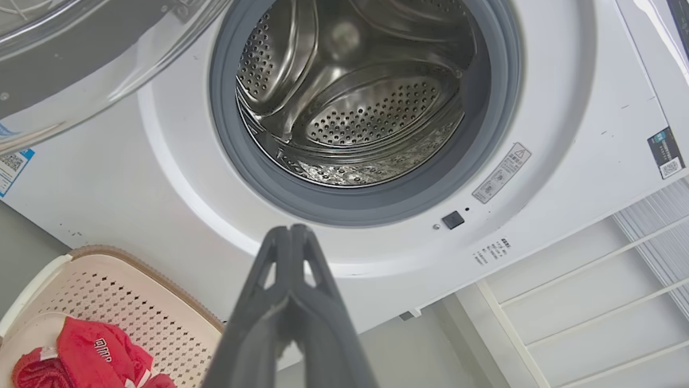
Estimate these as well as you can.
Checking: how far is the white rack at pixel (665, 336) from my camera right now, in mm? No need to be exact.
Roughly 1347 mm

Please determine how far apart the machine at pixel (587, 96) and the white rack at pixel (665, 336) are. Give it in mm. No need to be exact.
Roughly 1331 mm

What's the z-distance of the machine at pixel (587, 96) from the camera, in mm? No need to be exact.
Roughly 443 mm

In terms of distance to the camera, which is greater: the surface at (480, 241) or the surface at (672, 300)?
The surface at (672, 300)

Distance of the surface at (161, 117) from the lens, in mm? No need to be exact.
Roughly 456 mm

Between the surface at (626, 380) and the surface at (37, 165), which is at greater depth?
The surface at (626, 380)

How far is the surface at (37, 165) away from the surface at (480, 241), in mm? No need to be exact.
Roughly 591 mm

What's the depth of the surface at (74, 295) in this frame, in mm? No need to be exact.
Roughly 475 mm

